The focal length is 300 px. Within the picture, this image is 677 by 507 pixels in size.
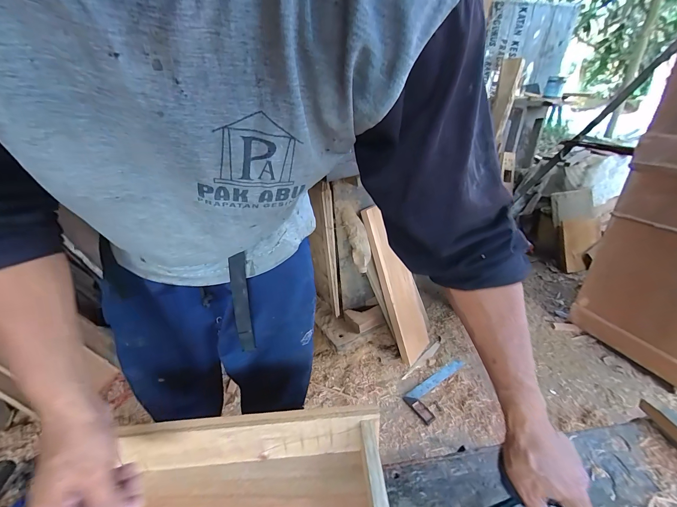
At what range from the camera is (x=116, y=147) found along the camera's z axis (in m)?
0.22

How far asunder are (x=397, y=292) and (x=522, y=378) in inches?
33.57

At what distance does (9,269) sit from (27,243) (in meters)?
0.03

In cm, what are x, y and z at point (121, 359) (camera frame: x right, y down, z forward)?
(-40.5, 19.9, 55.9)

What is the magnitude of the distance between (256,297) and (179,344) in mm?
185

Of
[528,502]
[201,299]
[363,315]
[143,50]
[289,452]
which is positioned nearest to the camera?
[143,50]

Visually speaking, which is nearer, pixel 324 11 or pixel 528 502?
pixel 324 11

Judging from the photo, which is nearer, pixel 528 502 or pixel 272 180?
pixel 272 180

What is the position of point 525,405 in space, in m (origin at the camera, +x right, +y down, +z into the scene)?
(0.200, 0.162, 0.319)

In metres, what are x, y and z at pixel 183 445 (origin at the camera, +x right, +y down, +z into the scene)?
(-0.222, 0.276, 0.429)

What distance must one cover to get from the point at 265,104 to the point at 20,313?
1.028 ft

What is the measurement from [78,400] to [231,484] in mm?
262

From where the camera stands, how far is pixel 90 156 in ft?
0.73

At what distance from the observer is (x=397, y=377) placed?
1174mm

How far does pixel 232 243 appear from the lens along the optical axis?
1.108 feet

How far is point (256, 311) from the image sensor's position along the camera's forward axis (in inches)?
20.04

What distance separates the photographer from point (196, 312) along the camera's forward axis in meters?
0.52

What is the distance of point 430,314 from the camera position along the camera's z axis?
148.7cm

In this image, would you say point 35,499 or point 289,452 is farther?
point 289,452

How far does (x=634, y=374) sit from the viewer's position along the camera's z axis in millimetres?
1094

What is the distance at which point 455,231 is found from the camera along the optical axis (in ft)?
0.95

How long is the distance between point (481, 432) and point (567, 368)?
492 mm

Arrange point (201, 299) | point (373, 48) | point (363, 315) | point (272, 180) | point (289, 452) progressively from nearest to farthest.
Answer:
point (373, 48) < point (272, 180) < point (289, 452) < point (201, 299) < point (363, 315)
